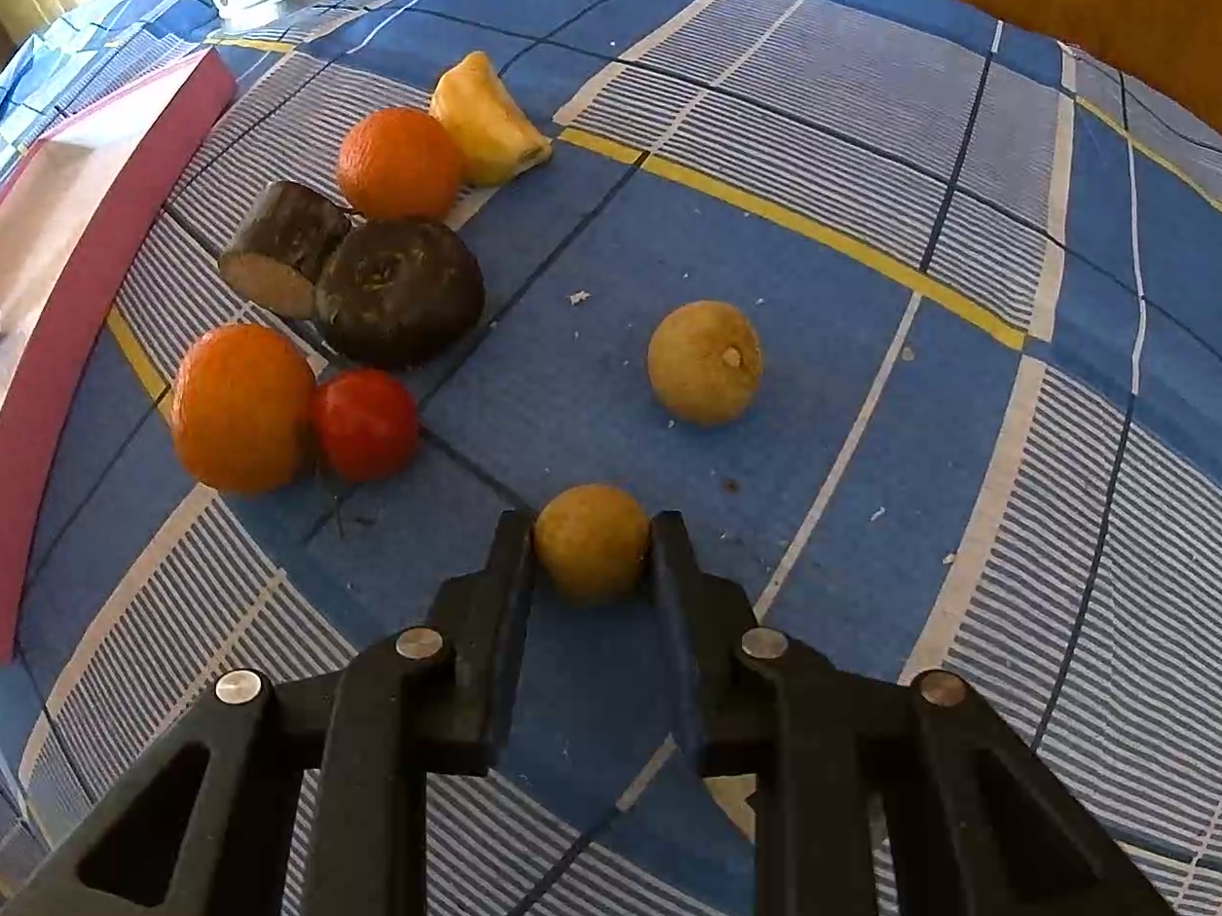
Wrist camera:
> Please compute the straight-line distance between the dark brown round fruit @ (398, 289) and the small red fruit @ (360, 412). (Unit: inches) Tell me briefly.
About 1.3 inches.
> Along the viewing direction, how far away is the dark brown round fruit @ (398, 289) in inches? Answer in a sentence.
The dark brown round fruit @ (398, 289) sits about 5.6 inches away.
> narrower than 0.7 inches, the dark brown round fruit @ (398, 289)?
no
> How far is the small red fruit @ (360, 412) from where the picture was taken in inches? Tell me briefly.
Looks like 5.0 inches.
